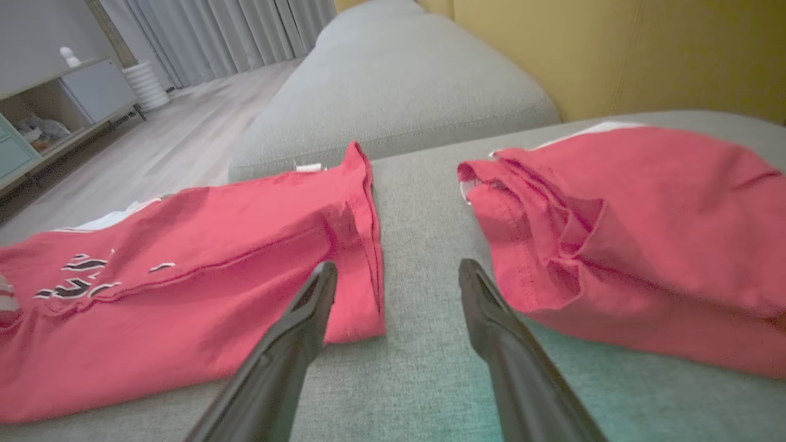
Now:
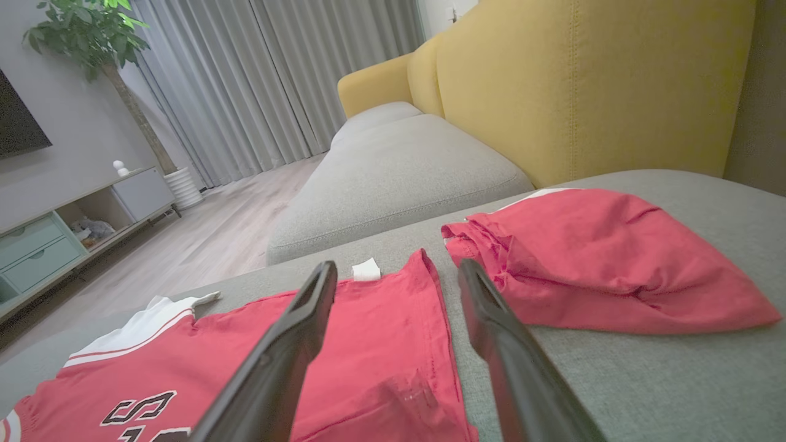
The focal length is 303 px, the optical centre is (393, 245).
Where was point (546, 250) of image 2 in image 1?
[638, 227]
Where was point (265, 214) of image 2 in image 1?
[239, 124]
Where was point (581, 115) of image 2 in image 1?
[646, 26]
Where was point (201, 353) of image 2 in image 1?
[107, 322]
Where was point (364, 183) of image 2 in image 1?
[352, 92]
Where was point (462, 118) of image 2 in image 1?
[477, 22]
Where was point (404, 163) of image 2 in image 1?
[404, 71]
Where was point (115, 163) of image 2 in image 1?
[63, 50]
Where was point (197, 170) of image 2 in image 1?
[162, 65]
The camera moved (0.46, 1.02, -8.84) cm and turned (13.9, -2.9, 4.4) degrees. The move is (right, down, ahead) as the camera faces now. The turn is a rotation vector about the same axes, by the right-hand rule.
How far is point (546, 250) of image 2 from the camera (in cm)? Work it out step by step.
Match in image 1: (638, 227)
Lens distortion: small
Without the rotation = (638, 227) rotated by (-13.9, 2.9, -4.4) degrees = (667, 281)
Parallax in x = 667 - 546 = 121 px
Pixels from centre = 667 - 393 = 274 px
Depth = (focal length * move right - pixels from centre * move ahead) / parallax = (303 * 0.46 - 274 * (-8.84)) / 121 = (139.38 - (-2422.16)) / 121 = 2561.54 / 121 = 21.2 cm
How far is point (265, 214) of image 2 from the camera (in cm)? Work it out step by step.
Match in image 1: (239, 124)
Lens distortion: small
Without the rotation = (239, 124) rotated by (-13.9, 2.9, -4.4) degrees = (261, 215)
Parallax in x = 261 - 265 = -4 px, too small to triangulate
Estimated depth: about 202.2 cm
